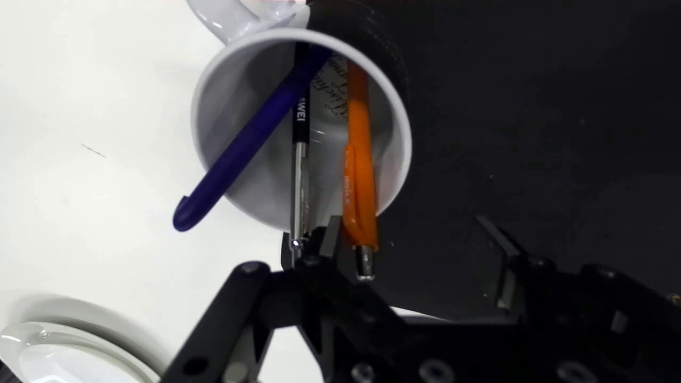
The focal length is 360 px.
Operator: What distance separates the spot at pixel <205, 129> from the camera (mm)? No need to be exact.
Robot: 159 millimeters
Operator: I'd like to know which is nearer the camera: the spot at pixel <621, 47> or the spot at pixel <653, 281>.
Robot: the spot at pixel <621, 47>
Operator: Report the depth value at the spot at pixel <551, 246>. Measure in mm. No need to be exact.
Robot: 263 millimeters
Operator: Distance of the spot at pixel <653, 281> relative to the spot at pixel <509, 222> (mm)? No need to be exact.
Robot: 115 millimeters
Operator: what is distance of the spot at pixel <509, 222> to the camera
Measure in mm. No need to be exact.
Robot: 259 millimeters
Operator: Please tell me the depth of the spot at pixel <325, 160> as seen from the camera. Measure in mm. No need to be exact.
Robot: 227 millimeters
Operator: I need to know if the spot at pixel <656, 141> is closer than 300 millimeters to the camera.
Robot: yes
Operator: I need the actual distance from the spot at pixel <551, 246> to the spot at pixel <325, 160>, not the on-screen one. Measure in mm. No need to be exact.
Robot: 176 millimeters
